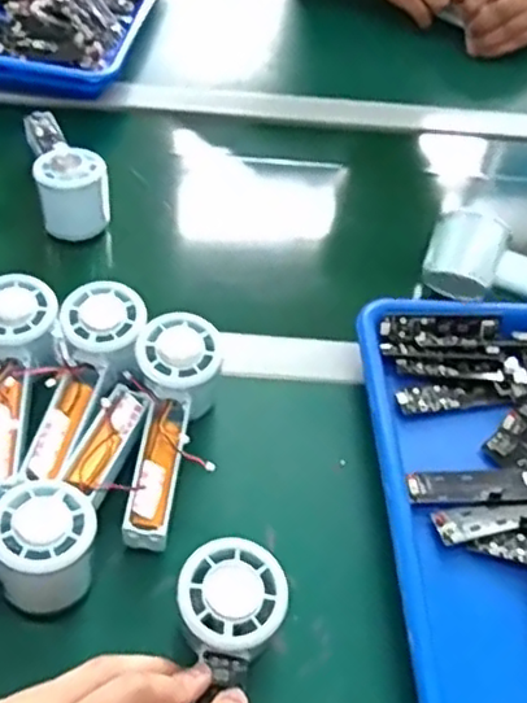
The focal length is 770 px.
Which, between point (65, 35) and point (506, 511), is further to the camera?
point (65, 35)

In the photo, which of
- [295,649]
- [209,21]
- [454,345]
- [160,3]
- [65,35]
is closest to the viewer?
[295,649]

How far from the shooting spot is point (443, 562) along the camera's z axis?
0.49 metres

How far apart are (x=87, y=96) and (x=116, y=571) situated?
514 mm

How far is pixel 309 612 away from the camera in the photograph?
0.47 metres

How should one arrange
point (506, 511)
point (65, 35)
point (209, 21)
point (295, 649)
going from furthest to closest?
point (209, 21)
point (65, 35)
point (506, 511)
point (295, 649)

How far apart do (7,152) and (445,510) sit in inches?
24.37

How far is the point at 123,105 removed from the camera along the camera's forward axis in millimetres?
807

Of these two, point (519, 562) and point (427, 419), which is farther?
point (427, 419)

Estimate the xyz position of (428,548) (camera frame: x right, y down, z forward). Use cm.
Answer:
(10.4, 12.5, 49.8)

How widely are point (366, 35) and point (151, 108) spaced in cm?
40.1

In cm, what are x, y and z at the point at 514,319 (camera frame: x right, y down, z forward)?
(19.2, -2.4, 60.8)

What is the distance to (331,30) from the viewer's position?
1090 mm

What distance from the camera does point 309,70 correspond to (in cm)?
114.6

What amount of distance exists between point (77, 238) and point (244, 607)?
373mm

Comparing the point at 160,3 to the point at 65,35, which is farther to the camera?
the point at 160,3

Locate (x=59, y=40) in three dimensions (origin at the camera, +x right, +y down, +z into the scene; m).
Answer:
(-0.215, -0.326, 0.797)

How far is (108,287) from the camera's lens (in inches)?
21.12

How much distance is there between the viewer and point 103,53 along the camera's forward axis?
78.8cm

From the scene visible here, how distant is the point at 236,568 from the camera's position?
41.6cm

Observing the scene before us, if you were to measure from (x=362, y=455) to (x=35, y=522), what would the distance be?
229 mm

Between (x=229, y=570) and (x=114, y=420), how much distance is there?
136 millimetres

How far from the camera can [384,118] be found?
33.48 inches
